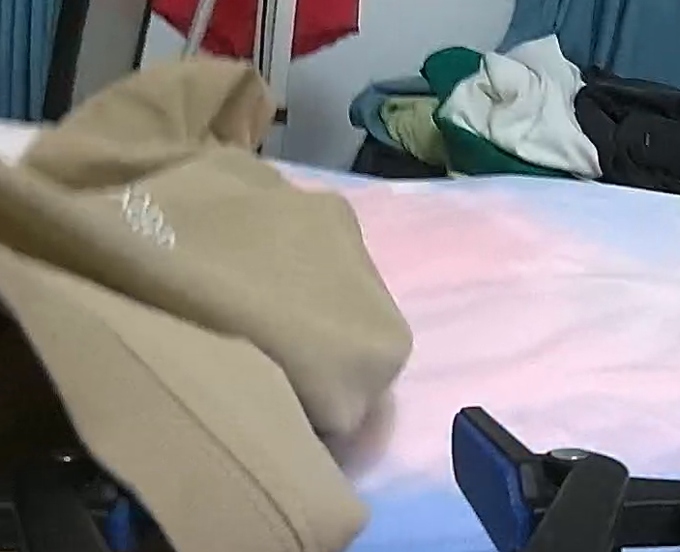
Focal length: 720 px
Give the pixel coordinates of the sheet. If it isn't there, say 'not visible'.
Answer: (645,309)
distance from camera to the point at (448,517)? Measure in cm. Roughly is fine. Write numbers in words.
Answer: Twenty-five centimetres.
